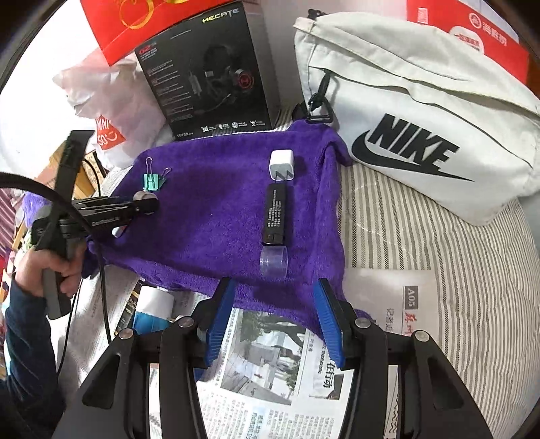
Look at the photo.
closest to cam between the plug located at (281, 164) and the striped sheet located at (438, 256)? The striped sheet.
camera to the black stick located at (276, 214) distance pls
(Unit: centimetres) ~20.4 centimetres.
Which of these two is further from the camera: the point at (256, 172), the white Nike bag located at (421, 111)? The point at (256, 172).
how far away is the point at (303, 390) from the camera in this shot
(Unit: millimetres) ~125 millimetres.
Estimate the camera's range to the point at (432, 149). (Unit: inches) ~5.7 inches.
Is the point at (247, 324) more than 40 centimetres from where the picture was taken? No.
